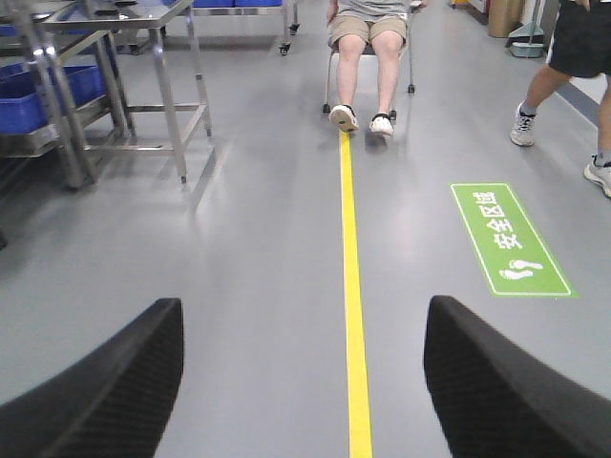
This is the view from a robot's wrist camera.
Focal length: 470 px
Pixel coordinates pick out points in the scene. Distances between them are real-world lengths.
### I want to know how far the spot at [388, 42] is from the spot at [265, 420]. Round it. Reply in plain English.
It's about 2.1 m.

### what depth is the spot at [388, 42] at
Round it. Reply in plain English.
That's 2.6 m.

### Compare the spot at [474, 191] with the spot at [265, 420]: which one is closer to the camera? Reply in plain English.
the spot at [265, 420]

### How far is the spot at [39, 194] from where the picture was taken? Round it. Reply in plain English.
Its depth is about 2.3 m.

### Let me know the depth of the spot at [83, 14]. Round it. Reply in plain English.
Around 2.1 m.

